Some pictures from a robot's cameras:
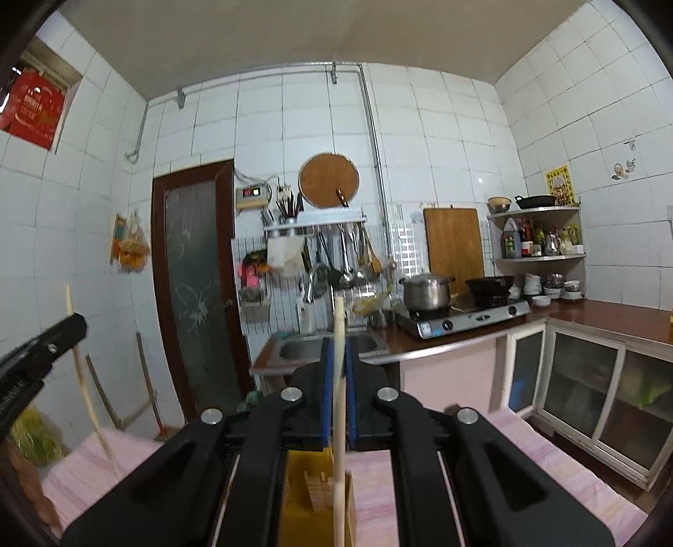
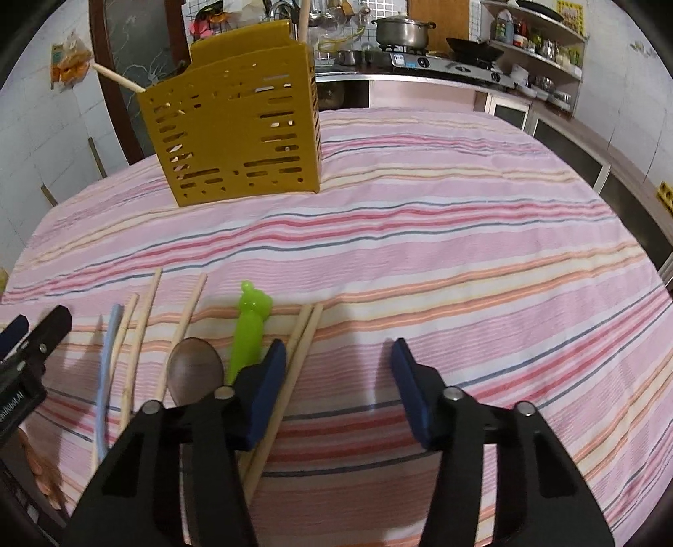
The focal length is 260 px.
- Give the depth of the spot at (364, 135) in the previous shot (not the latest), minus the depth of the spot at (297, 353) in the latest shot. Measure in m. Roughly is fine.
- 1.4 meters
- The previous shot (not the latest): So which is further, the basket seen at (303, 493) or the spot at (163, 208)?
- The spot at (163, 208)
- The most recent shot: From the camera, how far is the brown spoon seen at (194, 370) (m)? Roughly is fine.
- 0.1 meters
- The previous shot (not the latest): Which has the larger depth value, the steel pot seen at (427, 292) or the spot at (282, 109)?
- The spot at (282, 109)
